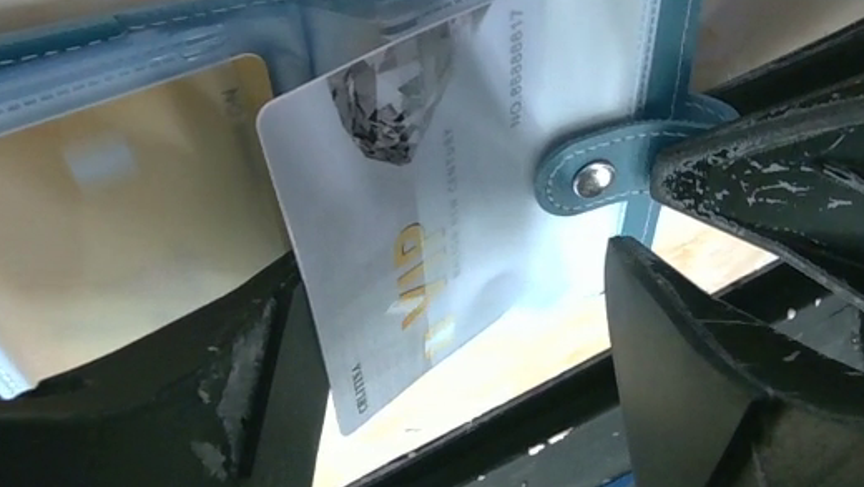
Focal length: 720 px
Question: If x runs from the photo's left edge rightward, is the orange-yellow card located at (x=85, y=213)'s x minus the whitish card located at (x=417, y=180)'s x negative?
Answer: Yes

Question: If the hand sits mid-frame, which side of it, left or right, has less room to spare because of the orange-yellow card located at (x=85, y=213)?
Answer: Left

